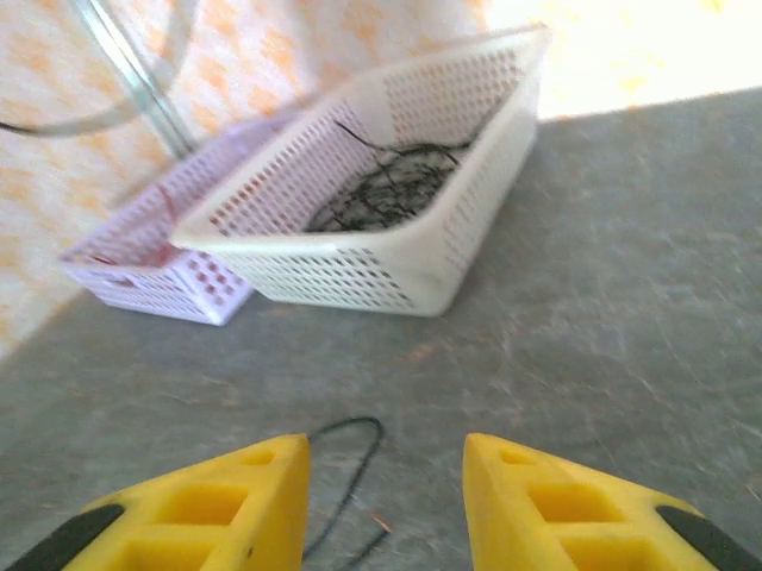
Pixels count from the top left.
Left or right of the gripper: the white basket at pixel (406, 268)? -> Right.
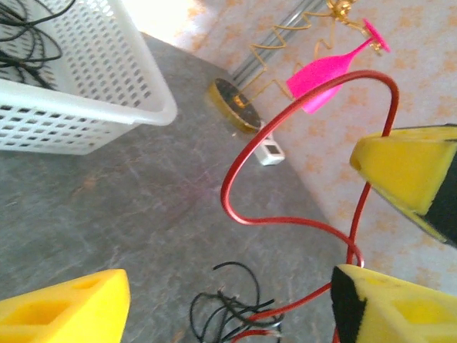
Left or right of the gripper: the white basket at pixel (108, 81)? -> Left.
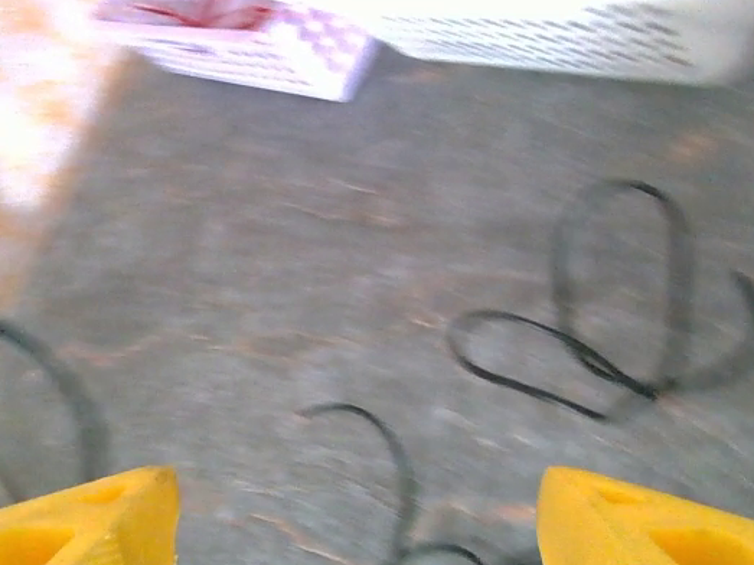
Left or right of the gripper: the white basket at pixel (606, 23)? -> Right.
